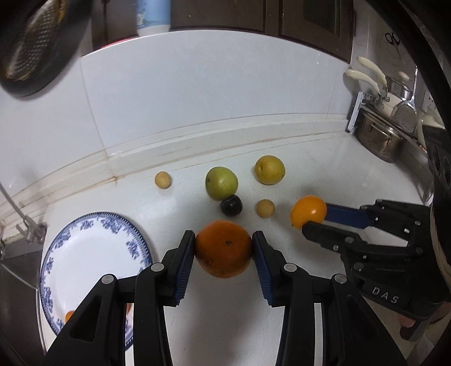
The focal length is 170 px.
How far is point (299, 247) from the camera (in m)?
0.205
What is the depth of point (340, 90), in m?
0.372
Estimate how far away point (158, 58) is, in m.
0.200
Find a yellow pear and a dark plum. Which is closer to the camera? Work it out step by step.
Yellow pear: at (269, 169), depth ≈ 25.8 cm
Dark plum: at (231, 205), depth ≈ 22.8 cm
Depths: 22.8 < 25.8
Closer: dark plum
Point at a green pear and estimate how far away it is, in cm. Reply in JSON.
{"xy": [221, 183], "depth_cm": 23.3}
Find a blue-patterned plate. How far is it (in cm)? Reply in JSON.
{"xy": [84, 253], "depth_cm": 18.0}
